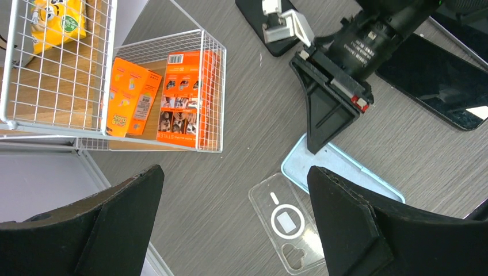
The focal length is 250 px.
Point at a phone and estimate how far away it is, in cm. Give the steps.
Pixel: (444, 83)
Opposite edges: (424, 106), (456, 56)
Size in pixels = sqrt((456 - 424)^2 + (106 - 56)^2) = 59 px
Physical size: about 7.4 cm
Distance from the camera = focal length * physical size / size in pixels = 250 * 7.4 / 59 = 31.4 cm
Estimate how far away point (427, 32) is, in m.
0.344
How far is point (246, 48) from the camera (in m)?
0.459
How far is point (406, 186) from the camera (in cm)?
34.1
